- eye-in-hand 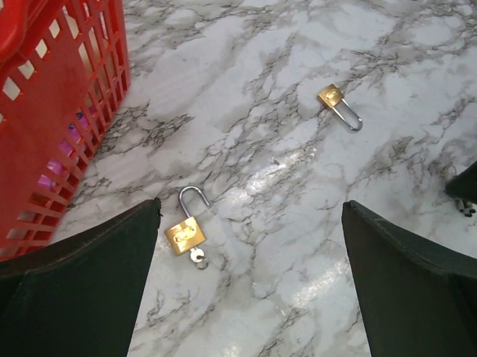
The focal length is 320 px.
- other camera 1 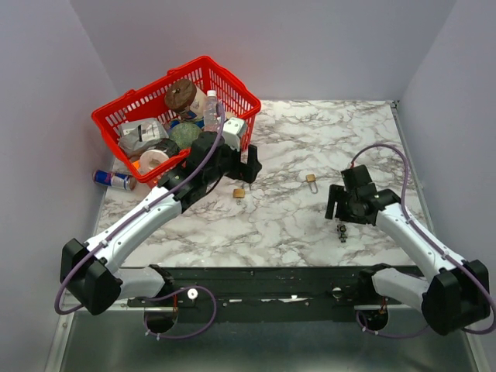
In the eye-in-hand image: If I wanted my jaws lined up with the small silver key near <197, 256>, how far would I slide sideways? 68 millimetres left to line up with the small silver key near <197, 256>.
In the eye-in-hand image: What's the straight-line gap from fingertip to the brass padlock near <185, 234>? Roughly 225 millimetres.
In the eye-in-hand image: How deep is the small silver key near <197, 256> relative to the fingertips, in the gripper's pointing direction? Around 72 millimetres to go.
